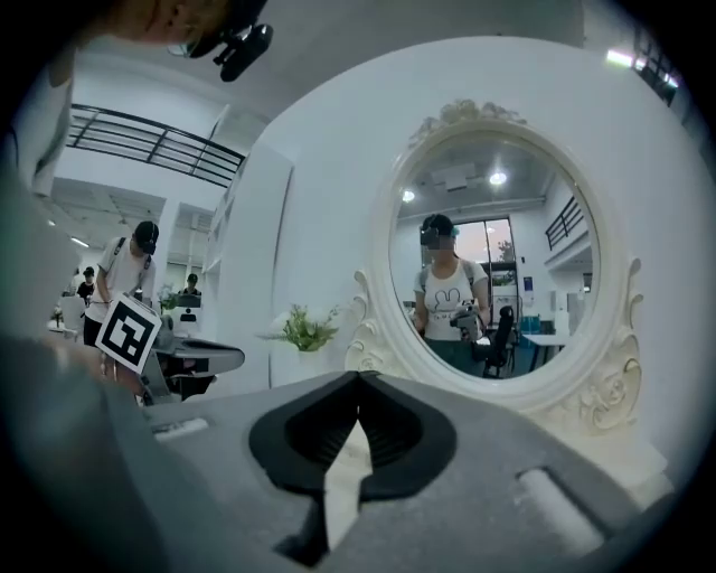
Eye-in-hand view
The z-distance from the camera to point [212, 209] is 203.6 cm.
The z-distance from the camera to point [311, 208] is 65.2 cm.
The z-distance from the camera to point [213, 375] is 16.4 cm.
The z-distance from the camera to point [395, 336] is 34.1 cm.
